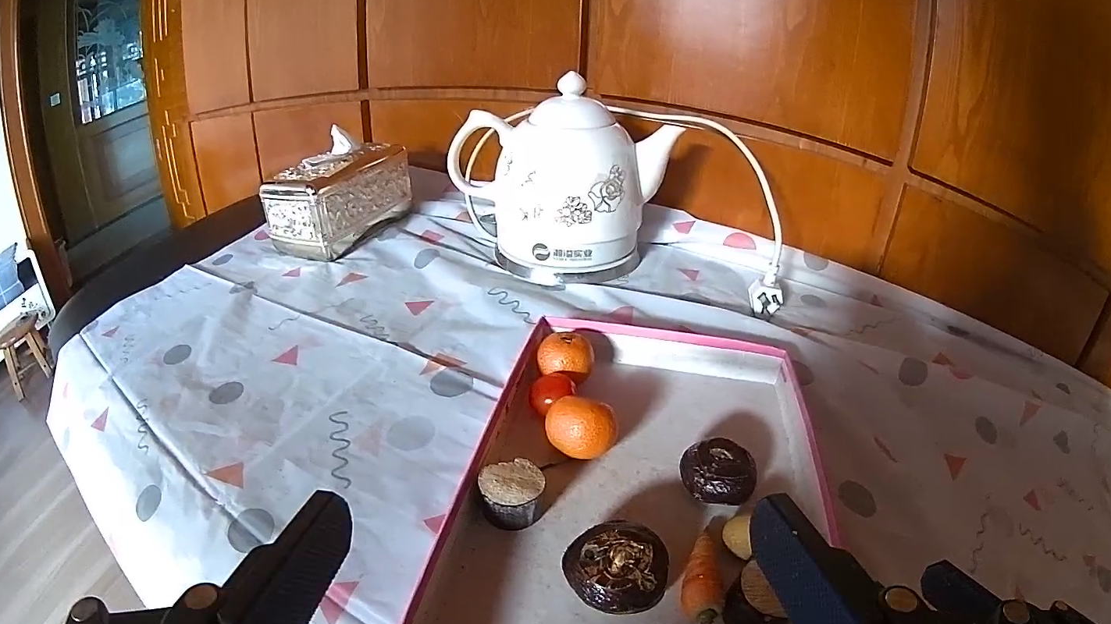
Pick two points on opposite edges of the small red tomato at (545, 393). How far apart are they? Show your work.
Physical size ≈ 2.9 cm
Edge pixels: (530, 404), (568, 377)
Apparent size = √((568 − 530)² + (404 − 377)²) = 47 px
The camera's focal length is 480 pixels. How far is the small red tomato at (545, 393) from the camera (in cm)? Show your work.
Distance = focal length × physical size / apparent size = 480 × 2.9 / 47 = 29.6 cm
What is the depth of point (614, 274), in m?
0.471
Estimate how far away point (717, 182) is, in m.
0.511
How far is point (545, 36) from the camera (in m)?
0.502
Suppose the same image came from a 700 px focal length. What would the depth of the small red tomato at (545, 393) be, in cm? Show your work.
Distance = focal length × physical size / apparent size = 700 × 2.9 / 47 = 43.2 cm
